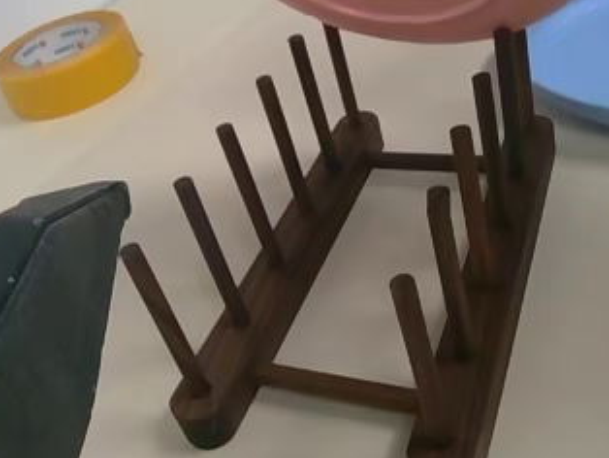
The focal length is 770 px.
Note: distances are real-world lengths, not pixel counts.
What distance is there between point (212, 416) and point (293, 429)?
31 mm

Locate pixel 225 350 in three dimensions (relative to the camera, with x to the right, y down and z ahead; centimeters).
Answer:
(-3.1, 4.8, 31.4)

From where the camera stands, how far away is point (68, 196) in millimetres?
94

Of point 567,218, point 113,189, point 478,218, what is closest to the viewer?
point 113,189

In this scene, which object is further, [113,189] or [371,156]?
[371,156]

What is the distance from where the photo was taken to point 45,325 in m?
0.074

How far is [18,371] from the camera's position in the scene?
69mm

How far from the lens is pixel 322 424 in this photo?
0.975 feet

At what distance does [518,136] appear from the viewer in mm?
338

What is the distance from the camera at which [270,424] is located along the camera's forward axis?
0.304 meters

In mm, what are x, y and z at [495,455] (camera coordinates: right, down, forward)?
(65, 77, 271)

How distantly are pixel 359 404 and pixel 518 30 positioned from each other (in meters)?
0.162

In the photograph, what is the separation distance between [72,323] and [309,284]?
27.4 centimetres

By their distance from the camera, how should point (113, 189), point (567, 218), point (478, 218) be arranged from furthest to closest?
point (567, 218) → point (478, 218) → point (113, 189)

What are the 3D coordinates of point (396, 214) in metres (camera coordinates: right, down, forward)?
(0.045, -0.008, 0.380)

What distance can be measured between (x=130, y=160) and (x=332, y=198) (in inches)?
6.49

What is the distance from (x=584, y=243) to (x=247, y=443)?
0.164 metres

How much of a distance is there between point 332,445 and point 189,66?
359 millimetres

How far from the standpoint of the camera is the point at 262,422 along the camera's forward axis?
30.5cm

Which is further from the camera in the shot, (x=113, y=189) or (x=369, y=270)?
(x=369, y=270)

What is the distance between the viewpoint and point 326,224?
14.61 inches

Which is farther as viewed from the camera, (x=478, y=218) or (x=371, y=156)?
(x=371, y=156)

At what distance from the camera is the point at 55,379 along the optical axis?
0.251ft
